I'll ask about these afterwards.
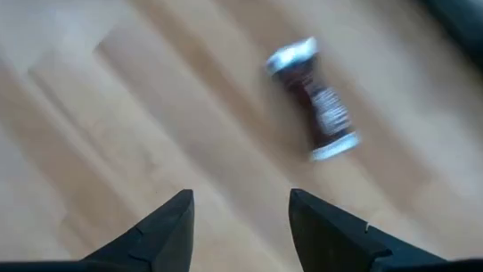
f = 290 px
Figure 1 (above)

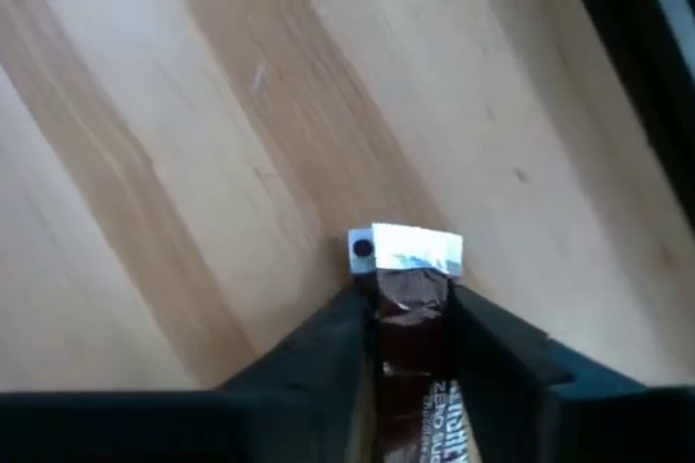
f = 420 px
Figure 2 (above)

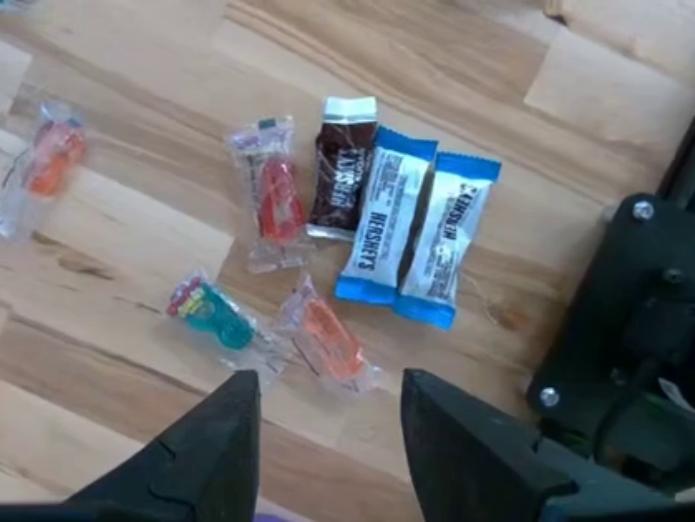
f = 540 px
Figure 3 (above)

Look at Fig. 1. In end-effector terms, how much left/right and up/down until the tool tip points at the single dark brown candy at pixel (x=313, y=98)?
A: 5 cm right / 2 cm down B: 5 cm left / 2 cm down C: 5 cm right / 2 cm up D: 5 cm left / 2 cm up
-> C
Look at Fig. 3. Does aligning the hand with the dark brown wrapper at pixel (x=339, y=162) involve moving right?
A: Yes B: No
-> A
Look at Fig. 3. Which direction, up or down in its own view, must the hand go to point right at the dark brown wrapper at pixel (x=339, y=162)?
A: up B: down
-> A
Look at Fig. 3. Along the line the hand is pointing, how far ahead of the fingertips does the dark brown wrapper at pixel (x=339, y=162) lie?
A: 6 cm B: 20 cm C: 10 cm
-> B
